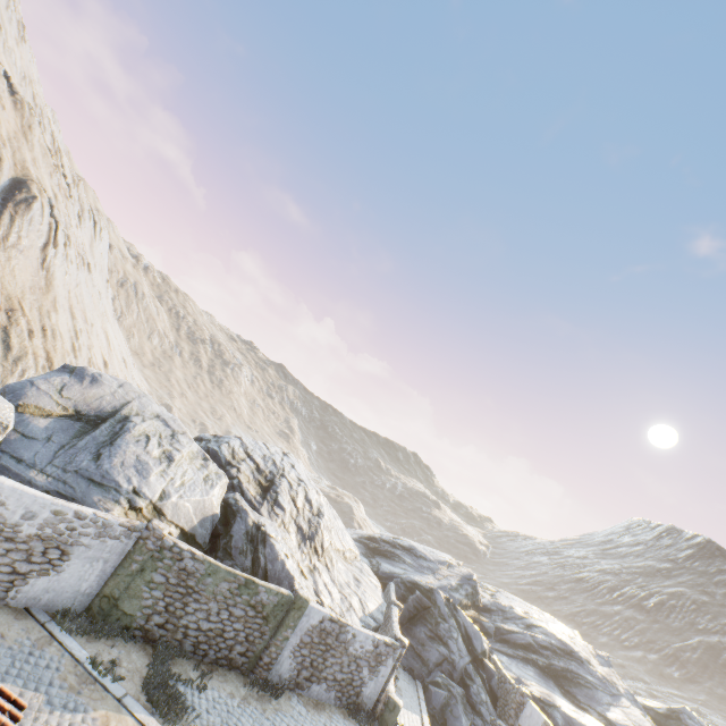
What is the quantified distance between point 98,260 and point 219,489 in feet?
211

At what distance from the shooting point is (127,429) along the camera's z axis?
15344 millimetres

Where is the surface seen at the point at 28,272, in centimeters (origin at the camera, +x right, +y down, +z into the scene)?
(-2675, -722, 2906)

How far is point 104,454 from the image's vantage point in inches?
536

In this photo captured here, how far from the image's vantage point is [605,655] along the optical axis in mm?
33281

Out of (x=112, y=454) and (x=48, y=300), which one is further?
(x=48, y=300)

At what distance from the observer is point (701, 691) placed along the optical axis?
6831cm

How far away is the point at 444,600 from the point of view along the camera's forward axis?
2619 cm

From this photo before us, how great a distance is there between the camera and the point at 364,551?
114 feet

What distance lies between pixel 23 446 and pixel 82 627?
608cm

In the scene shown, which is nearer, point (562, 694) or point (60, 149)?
point (562, 694)

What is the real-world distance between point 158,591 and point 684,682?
106m

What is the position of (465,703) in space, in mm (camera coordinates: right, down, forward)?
(6103, 20263, 21578)

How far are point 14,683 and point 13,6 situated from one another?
73.8 m

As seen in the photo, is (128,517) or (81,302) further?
(81,302)

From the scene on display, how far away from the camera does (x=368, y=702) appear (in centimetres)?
1585

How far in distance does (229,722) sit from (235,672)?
91.2 inches

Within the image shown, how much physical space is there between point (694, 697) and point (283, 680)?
96.2m

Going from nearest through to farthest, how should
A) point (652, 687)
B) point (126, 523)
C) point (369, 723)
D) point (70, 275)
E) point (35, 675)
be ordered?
1. point (35, 675)
2. point (126, 523)
3. point (369, 723)
4. point (70, 275)
5. point (652, 687)

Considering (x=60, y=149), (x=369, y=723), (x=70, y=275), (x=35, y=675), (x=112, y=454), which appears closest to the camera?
(x=35, y=675)

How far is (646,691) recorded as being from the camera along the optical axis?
6238cm

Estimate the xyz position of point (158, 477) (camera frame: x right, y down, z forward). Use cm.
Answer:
(-818, 456, 1451)

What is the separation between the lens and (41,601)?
425 inches
